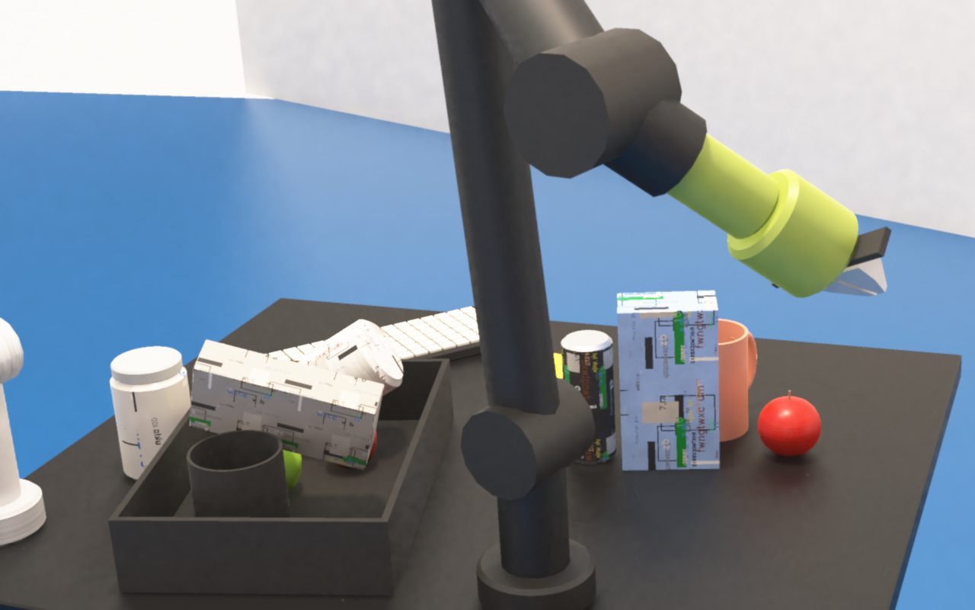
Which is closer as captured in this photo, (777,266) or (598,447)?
(777,266)

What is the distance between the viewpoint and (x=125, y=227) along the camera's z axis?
496.5cm

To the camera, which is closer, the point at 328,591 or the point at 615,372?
the point at 328,591

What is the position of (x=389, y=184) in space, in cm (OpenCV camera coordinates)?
(-32.8, -40.2, 524.8)

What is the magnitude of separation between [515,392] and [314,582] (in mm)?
281

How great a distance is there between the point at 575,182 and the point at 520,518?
384.5 centimetres

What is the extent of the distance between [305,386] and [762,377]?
595 millimetres

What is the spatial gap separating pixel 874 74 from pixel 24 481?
336.2 centimetres

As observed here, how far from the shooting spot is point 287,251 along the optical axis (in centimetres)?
463.5

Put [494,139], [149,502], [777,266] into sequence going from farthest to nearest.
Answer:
[149,502] → [494,139] → [777,266]

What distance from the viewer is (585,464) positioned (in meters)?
1.65

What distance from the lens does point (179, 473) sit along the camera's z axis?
160.6cm

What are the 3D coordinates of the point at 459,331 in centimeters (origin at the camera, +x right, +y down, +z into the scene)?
(-3.5, 3.3, 198.7)

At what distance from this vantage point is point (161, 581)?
1447 mm

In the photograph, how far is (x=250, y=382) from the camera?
1496 millimetres

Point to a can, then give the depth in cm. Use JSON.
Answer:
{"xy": [594, 385], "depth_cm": 161.1}

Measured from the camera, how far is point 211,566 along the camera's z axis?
143.4 cm

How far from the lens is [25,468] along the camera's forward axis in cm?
332.9

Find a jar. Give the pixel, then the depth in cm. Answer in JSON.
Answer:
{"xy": [147, 402], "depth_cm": 163.0}
